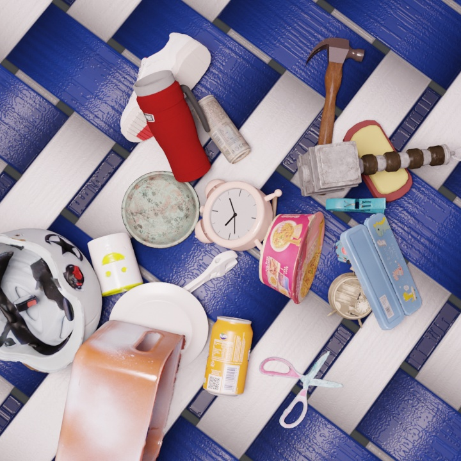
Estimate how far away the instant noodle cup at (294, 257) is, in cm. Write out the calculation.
Opposite edges: (296, 214), (296, 304)
Actual size parallel to the image plane ≈ 16.9 cm
Size in pixels = 304 - 214 = 90 px
Focal length ≈ 590 px
Depth = focal length × actual size / size in pixels = 590 × 16.9 / 90 = 110.8 cm
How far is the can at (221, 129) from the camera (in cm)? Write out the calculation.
Opposite edges: (199, 99), (242, 159)
Actual size parallel to the image plane ≈ 14.8 cm
Size in pixels = √((242 - 199)² + (159 - 99)²) = 74 px
Depth = focal length × actual size / size in pixels = 590 × 14.8 / 74 = 118.0 cm
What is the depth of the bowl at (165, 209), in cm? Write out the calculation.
Opposite edges: (121, 209), (199, 209)
Actual size parallel to the image plane ≈ 15.5 cm
Size in pixels = 199 - 121 = 78 px
Depth = focal length × actual size / size in pixels = 590 × 15.5 / 78 = 117.2 cm
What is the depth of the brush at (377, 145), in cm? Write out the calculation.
Opposite edges: (355, 124), (399, 198)
Actual size parallel to the image plane ≈ 17.2 cm
Size in pixels = √((399 - 355)² + (198 - 124)²) = 86 px
Depth = focal length × actual size / size in pixels = 590 × 17.2 / 86 = 118.0 cm
